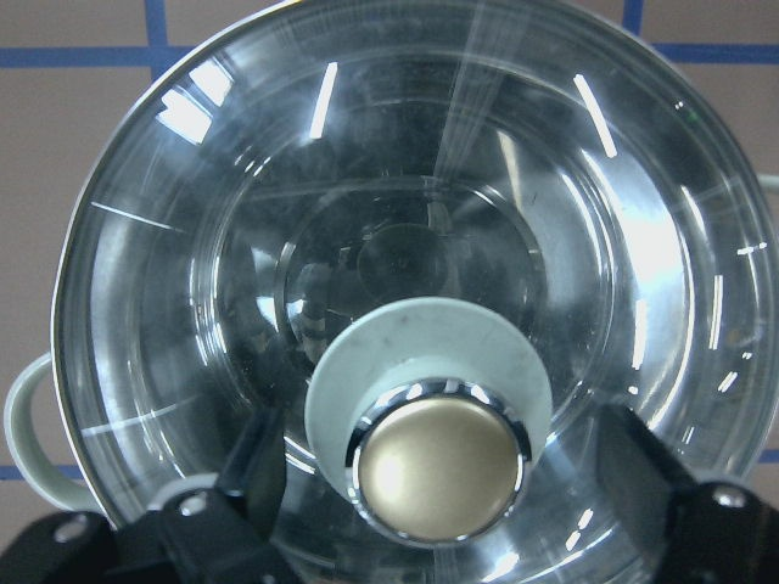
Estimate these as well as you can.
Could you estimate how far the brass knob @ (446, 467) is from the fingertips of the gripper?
2.3 cm
